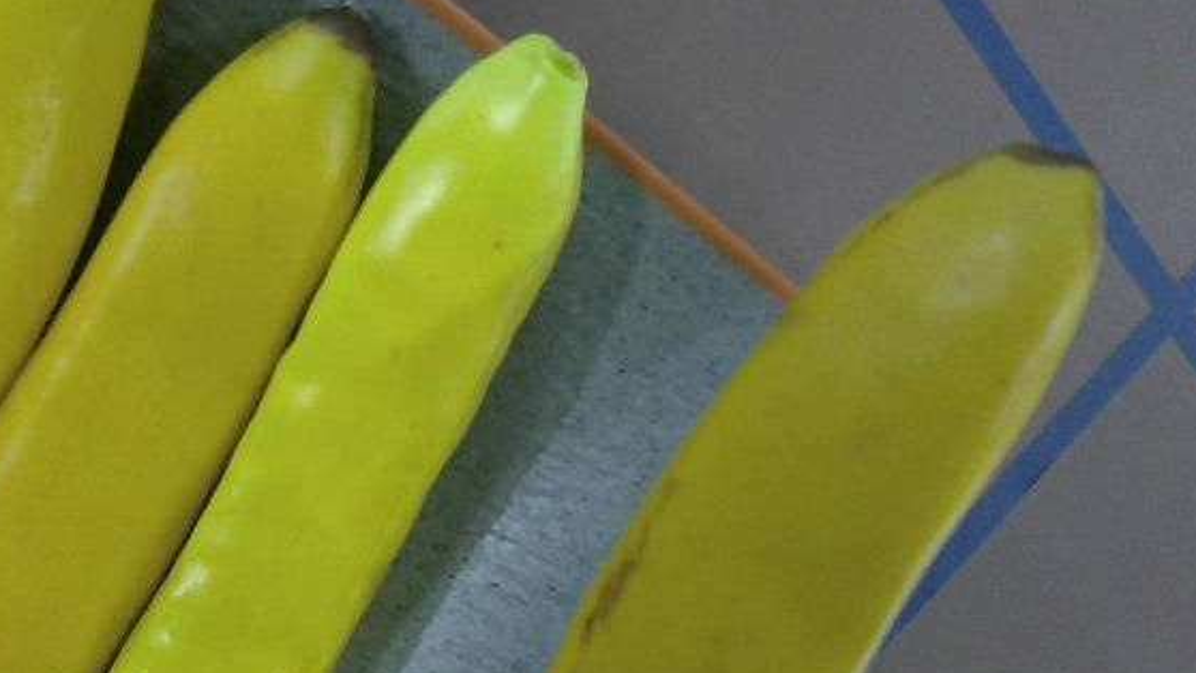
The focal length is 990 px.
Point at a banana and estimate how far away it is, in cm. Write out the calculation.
Location: (736, 614)
Edge pixels: (654, 486), (893, 617)
Size in the image = √((893 - 654)² + (617 - 486)²) = 273 px
Real size ≈ 3.2 cm
Depth = focal length × real size / size in the image = 990 × 3.2 / 273 = 11.6 cm
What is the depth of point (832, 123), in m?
0.261
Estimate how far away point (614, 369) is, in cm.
19.5
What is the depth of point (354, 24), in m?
0.168
